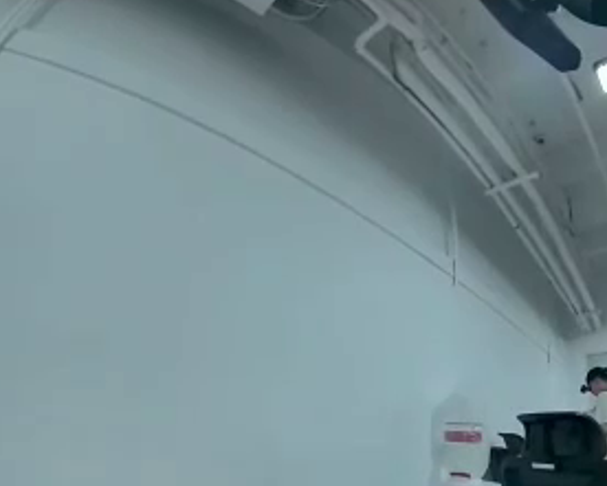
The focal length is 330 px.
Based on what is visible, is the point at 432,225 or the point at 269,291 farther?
the point at 432,225

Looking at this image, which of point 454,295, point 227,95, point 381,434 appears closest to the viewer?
point 381,434

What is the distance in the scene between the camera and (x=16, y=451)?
543mm

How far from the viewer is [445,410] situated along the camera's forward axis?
1496 millimetres

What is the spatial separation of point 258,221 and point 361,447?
3.312ft

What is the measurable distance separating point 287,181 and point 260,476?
1175mm

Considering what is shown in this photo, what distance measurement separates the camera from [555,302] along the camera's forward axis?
415.6 centimetres

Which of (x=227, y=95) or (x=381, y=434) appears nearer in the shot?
(x=381, y=434)

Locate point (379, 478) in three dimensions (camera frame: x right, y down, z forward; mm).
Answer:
(332, 982, 1142)

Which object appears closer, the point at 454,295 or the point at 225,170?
the point at 225,170

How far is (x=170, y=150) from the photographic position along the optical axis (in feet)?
3.907

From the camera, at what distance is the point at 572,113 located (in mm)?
2650

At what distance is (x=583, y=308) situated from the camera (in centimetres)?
355.2

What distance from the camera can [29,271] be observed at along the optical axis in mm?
759

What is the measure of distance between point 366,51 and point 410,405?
176.2 centimetres

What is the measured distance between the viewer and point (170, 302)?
962 mm

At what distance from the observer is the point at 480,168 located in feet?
7.009

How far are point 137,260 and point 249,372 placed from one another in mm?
499

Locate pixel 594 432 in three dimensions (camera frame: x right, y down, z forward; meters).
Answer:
(0.863, 0.478, 0.659)

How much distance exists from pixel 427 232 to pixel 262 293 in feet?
4.538

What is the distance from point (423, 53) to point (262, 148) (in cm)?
91.7

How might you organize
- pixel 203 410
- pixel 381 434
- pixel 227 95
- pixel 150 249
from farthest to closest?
pixel 227 95 → pixel 381 434 → pixel 150 249 → pixel 203 410

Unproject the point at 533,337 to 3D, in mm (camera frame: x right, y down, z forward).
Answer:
(2478, 866, 3028)
